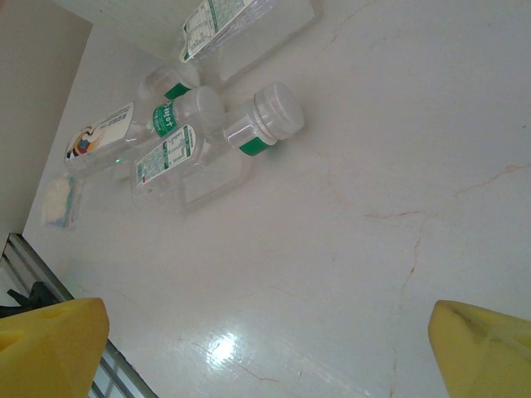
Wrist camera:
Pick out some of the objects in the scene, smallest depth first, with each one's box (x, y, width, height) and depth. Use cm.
1. clear plastic bottle: [131, 83, 173, 129], 25.4 cm
2. clear plastic bottle: [142, 0, 178, 96], 27.2 cm
3. clear plastic bottle: [64, 87, 160, 90], 32.2 cm
4. small clear plastic bag: [41, 174, 43, 56], 51.5 cm

